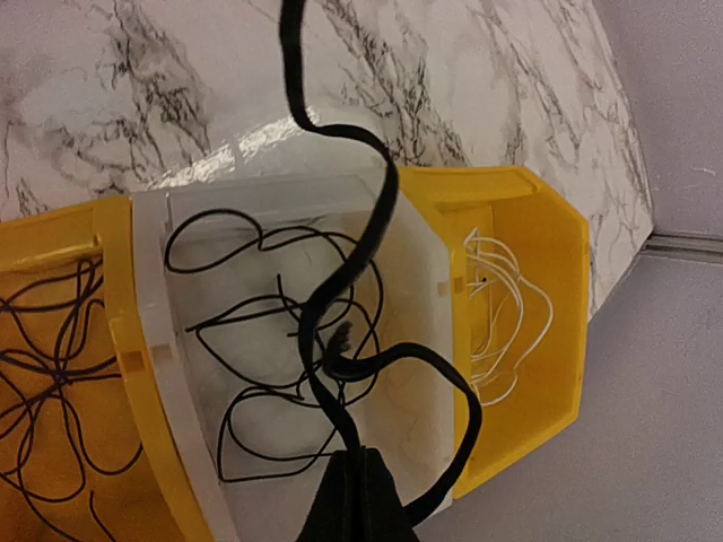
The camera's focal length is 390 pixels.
Please determine whether the spot at (199, 146) is closer to the camera than the spot at (549, 335).

Yep

How far from the camera would you say the spot at (332, 176) is?

About 7.0 inches

Estimate the distance from the camera to the spot at (190, 512).

About 4.6 inches

Straight-line distance, the spot at (623, 484) to the spot at (332, 176)?

About 13.4 inches

What's the distance from my viewpoint to the spot at (411, 66)?

About 9.1 inches

Give me the depth of the spot at (623, 484).

About 9.5 inches

